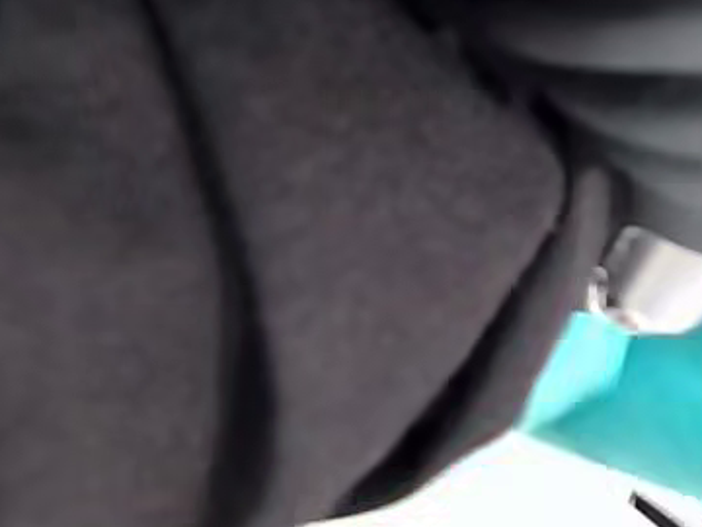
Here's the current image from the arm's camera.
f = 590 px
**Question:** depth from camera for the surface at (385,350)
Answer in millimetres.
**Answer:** Depth: 72 mm.

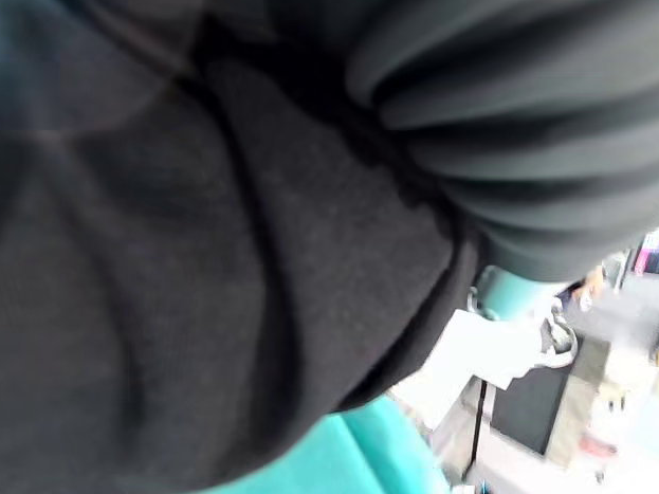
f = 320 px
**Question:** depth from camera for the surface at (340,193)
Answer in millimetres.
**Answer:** Depth: 69 mm.

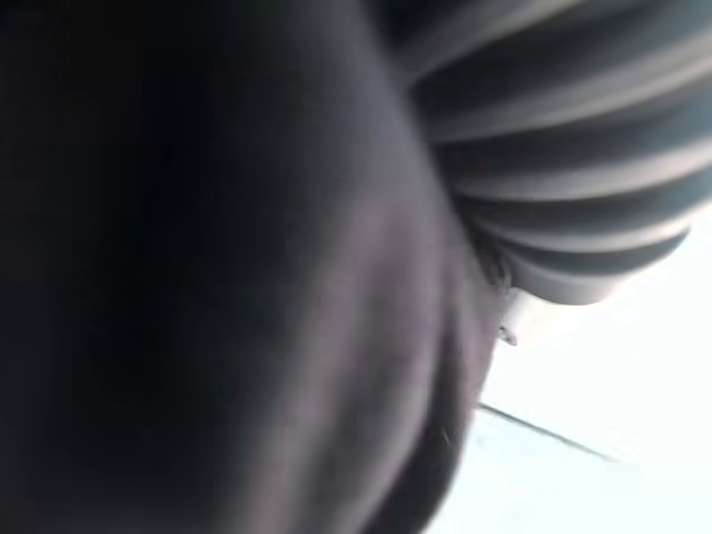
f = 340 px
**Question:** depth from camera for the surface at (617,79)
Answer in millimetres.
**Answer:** Depth: 60 mm.

